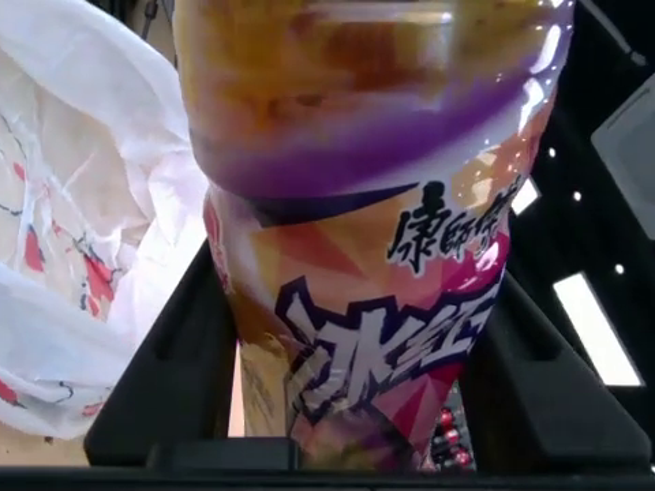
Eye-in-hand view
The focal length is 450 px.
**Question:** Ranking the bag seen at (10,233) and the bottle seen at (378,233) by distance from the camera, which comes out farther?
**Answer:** The bag is further away.

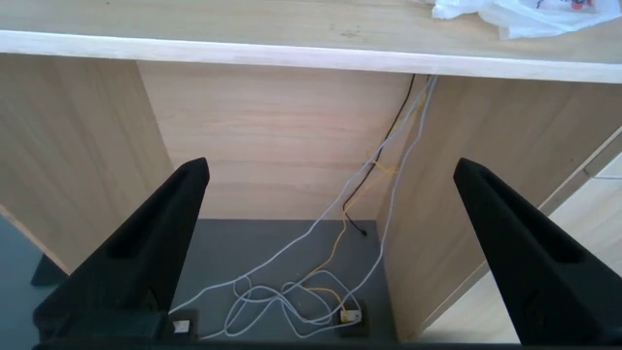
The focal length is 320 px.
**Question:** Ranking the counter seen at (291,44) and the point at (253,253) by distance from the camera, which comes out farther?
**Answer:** The point at (253,253) is further away.

